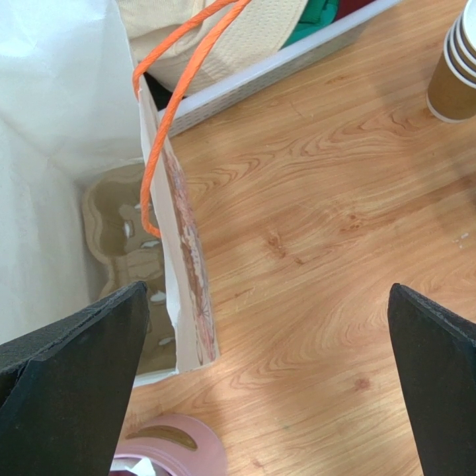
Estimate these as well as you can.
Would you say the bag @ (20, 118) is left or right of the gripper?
left
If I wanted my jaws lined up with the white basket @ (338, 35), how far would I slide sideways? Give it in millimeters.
64 mm to the right
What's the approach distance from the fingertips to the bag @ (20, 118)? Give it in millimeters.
193 mm
